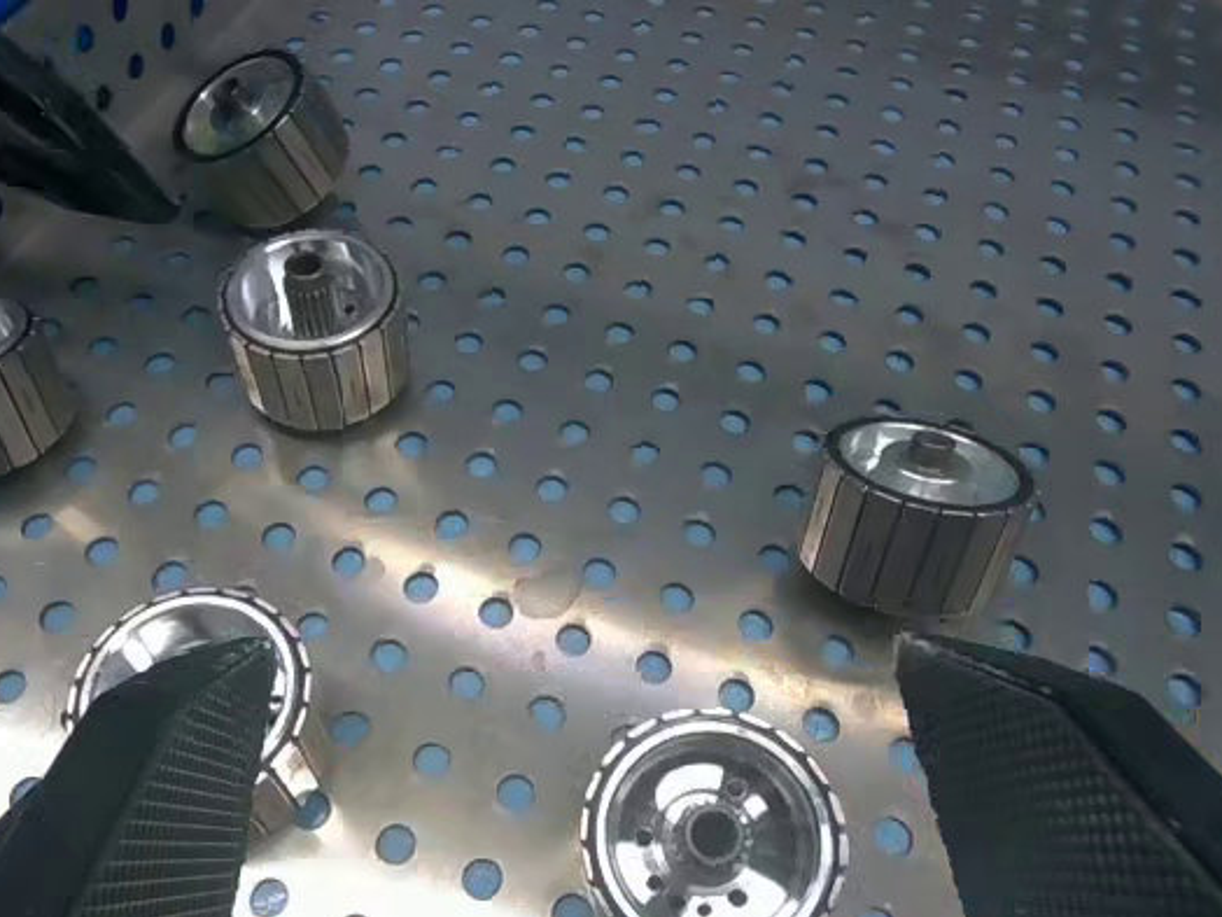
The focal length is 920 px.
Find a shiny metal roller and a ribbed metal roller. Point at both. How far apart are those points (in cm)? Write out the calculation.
Shiny metal roller: pixel (313, 302), depth ≈ 18.4 cm
Ribbed metal roller: pixel (173, 624), depth ≈ 15.0 cm
Offset in the image plane ≈ 6.4 cm
Depth offset = 18.4 - 15.0 = 3.4 cm
Straight-line distance = √(offset in the image plane² + depth offset²) = √(6.4² + 3.4²) = 7.2 cm
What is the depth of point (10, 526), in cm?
18.9
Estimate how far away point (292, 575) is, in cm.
18.4
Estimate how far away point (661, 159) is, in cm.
25.1
